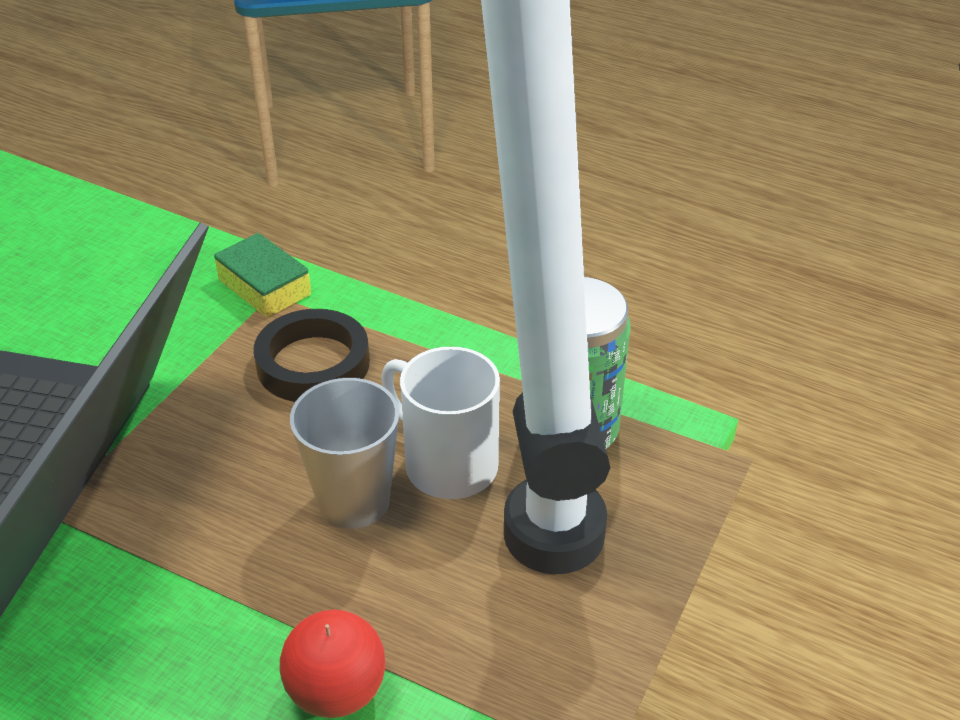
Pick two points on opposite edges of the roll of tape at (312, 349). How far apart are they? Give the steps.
True span ≈ 10.6 cm
Opposite edges: (256, 369), (365, 332)
Span in pixels = sqrt((365 - 256)^2 + (369 - 332)^2) = 115 px
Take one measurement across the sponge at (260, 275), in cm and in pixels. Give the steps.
True span ≈ 6.3 cm
Opposite edges: (242, 298), (281, 249)
Span in pixels = sqrt((281 - 242)^2 + (298 - 249)^2) = 63 px
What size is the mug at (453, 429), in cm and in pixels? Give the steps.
True span ≈ 12.4 cm
Opposite edges: (432, 349), (471, 494)
Span in pixels = sqrt((471 - 432)^2 + (494 - 349)^2) = 150 px
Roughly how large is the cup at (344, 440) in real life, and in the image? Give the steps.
True span ≈ 12.0 cm
Opposite edges: (344, 378), (344, 527)
Span in pixels = 527 - 378 = 149 px
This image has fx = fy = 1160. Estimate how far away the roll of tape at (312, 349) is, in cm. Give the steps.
Depth = focal length * true span / span in pixels = 1160 * 10.6 / 115 = 106.9 cm
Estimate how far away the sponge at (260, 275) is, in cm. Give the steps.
Depth = focal length * true span / span in pixels = 1160 * 6.3 / 63 = 116.0 cm
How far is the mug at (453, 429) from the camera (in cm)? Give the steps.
Depth = focal length * true span / span in pixels = 1160 * 12.4 / 150 = 95.9 cm
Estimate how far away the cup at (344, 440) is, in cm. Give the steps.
Depth = focal length * true span / span in pixels = 1160 * 12.0 / 149 = 93.4 cm
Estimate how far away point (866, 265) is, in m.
2.565
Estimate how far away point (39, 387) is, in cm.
104.6
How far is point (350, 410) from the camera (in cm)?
94.0
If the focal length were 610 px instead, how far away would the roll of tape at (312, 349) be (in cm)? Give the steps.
Depth = focal length * true span / span in pixels = 610 * 10.6 / 115 = 56.2 cm
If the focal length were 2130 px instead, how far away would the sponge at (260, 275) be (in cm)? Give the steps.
Depth = focal length * true span / span in pixels = 2130 * 6.3 / 63 = 213.0 cm
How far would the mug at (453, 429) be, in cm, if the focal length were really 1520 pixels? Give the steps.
Depth = focal length * true span / span in pixels = 1520 * 12.4 / 150 = 125.7 cm
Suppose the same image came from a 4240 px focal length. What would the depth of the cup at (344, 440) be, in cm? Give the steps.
Depth = focal length * true span / span in pixels = 4240 * 12.0 / 149 = 341.5 cm
